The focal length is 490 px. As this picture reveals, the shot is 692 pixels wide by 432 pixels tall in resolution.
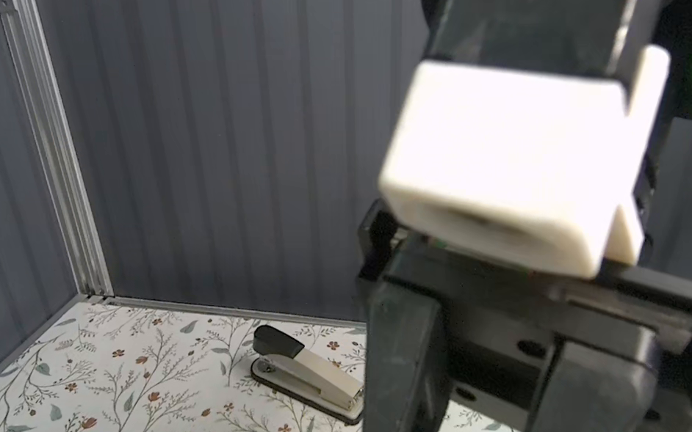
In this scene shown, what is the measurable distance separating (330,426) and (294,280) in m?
0.266

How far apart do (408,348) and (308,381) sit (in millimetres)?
448

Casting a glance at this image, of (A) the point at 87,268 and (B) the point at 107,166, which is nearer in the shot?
(B) the point at 107,166

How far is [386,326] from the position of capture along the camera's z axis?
14.3 cm

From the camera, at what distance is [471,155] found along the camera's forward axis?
72 millimetres

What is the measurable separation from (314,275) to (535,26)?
69.2 cm

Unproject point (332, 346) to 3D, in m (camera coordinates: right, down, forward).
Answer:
(-0.021, 0.166, 0.656)

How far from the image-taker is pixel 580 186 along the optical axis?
66mm

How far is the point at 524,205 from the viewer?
6.8 centimetres

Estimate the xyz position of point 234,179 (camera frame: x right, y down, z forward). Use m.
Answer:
(-0.165, -0.047, 0.712)

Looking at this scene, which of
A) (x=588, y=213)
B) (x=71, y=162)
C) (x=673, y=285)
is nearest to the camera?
(x=588, y=213)

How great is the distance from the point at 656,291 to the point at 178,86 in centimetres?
64.9

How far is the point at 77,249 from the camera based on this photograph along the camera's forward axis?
782 millimetres

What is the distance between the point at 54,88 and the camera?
695mm

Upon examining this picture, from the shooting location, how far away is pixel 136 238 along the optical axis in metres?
0.785

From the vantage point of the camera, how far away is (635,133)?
74 mm

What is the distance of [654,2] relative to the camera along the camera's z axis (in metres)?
0.073

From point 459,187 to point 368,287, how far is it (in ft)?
0.292

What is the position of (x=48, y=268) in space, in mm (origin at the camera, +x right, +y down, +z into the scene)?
(-468, 78, 736)

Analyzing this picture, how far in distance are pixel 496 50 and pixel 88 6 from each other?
2.368 ft

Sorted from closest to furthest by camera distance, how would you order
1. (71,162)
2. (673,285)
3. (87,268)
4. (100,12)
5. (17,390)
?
(673,285) < (17,390) < (100,12) < (71,162) < (87,268)

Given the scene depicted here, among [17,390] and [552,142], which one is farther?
[17,390]

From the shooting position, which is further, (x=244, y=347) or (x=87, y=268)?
(x=87, y=268)
